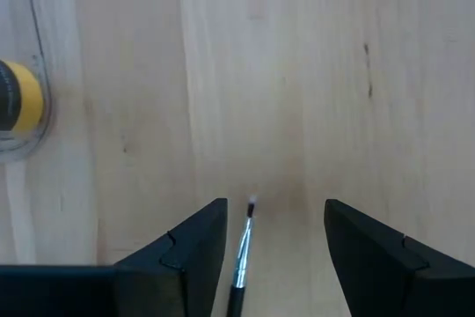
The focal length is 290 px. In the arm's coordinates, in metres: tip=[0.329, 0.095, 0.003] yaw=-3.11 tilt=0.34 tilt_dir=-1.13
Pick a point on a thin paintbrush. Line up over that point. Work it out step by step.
Thin paintbrush: at (244, 251)
Where the gripper would land: (276, 205)
Error right in the picture ≈ -0.014 m
Error up in the picture ≈ -0.020 m
Picture right, in the arm's axes = (cos(yaw), sin(yaw)) = (cos(-3.11), sin(-3.11)) = (-1.000, -0.032)
Picture up, in the arm's axes = (-sin(yaw), cos(yaw)) = (0.032, -1.000)
Move = error right * picture right + error up * picture up = -0.014 * (-1.000, -0.032) + (-0.020) * (0.032, -1.000) = (0.013, 0.020) m
Target = tip + move = (0.329, 0.095) + (0.013, 0.020) = (0.342, 0.115) m
Length of the move = sqrt(0.013^2 + 0.020^2) = 0.024 m
Lined up before the move (within 0.02 m)? 0.024 >= 0.02, so no
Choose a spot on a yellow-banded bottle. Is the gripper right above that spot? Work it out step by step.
Yellow-banded bottle: at (1, 95)
Where the gripper would land: (276, 205)
Error right in the picture ≈ -0.102 m
Error up in the picture ≈ 0.045 m
Picture right, in the arm's axes = (cos(yaw), sin(yaw)) = (cos(-3.11), sin(-3.11)) = (-1.000, -0.032)
Picture up, in the arm's axes = (-sin(yaw), cos(yaw)) = (0.032, -1.000)
Move = error right * picture right + error up * picture up = -0.102 * (-1.000, -0.032) + 0.045 * (0.032, -1.000) = (0.103, -0.042) m
Target = tip + move = (0.329, 0.095) + (0.103, -0.042) = (0.432, 0.053) m
Length of the move = sqrt(0.103^2 + (-0.042)^2) = 0.111 m
Lined up (within 0.02 m)? 0.111 >= 0.02, so no
